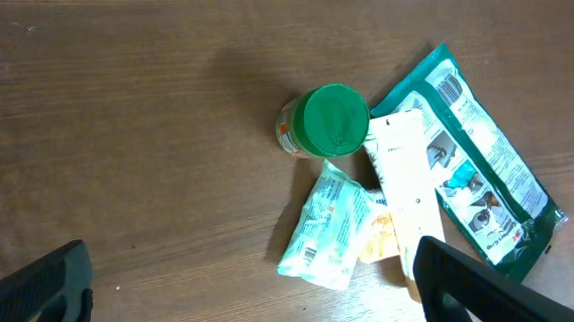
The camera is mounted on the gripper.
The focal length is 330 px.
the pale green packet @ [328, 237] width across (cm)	7
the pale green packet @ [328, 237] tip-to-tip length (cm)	12
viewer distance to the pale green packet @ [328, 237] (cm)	34
